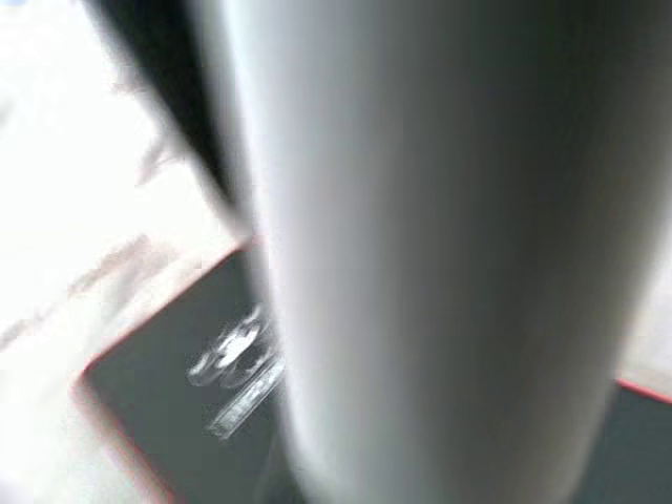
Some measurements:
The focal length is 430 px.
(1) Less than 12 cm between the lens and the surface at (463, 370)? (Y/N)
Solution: Y.
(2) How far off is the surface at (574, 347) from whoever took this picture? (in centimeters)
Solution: 6.6
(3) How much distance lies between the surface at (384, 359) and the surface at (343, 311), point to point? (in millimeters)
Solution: 9
